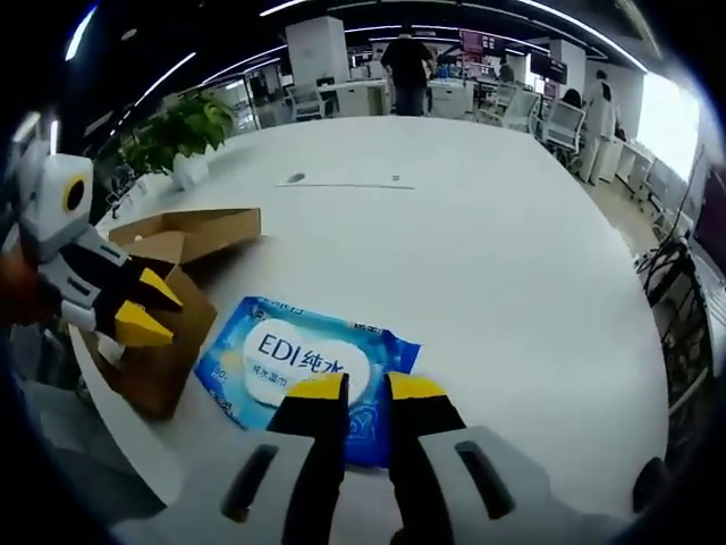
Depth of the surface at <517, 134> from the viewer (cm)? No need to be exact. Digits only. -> 65
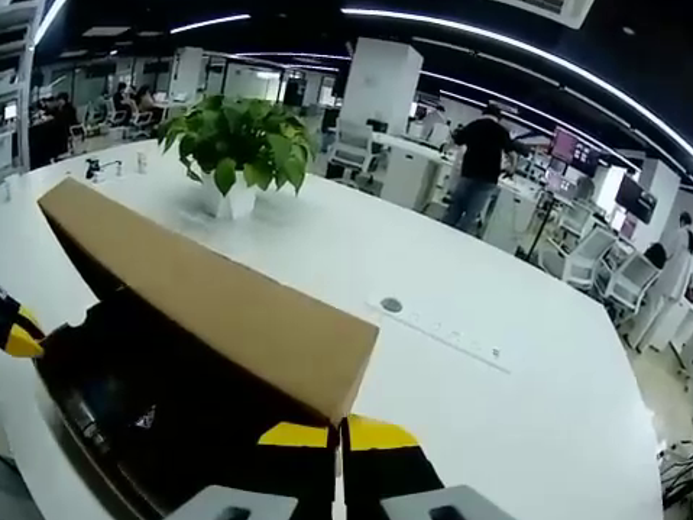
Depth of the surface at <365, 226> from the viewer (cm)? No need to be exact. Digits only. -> 84
